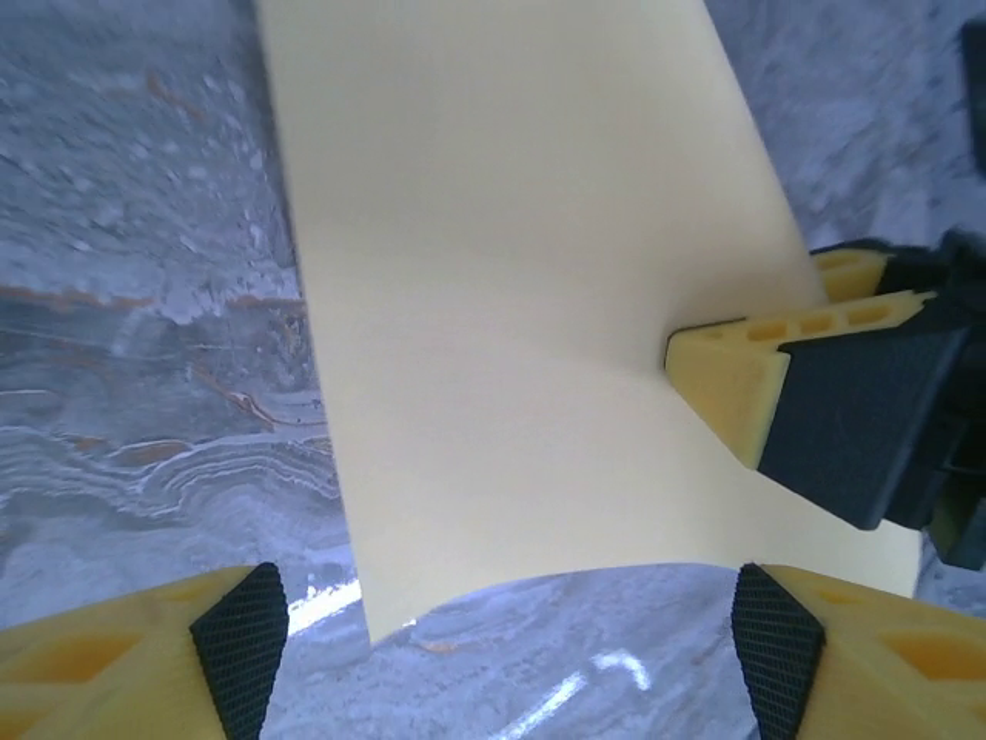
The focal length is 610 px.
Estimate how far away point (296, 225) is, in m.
0.166
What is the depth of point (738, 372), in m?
0.155
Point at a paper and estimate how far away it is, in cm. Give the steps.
Position in the image: (532, 185)
Endpoints: (314, 341), (807, 263)
Size in pixels = √((807 − 314)² + (341 − 263)²) = 499 px
True size ≈ 14.5 cm
Depth = focal length × true size ÷ size in pixels = 610 × 14.5 ÷ 499 = 17.7 cm
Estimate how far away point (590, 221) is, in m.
0.180
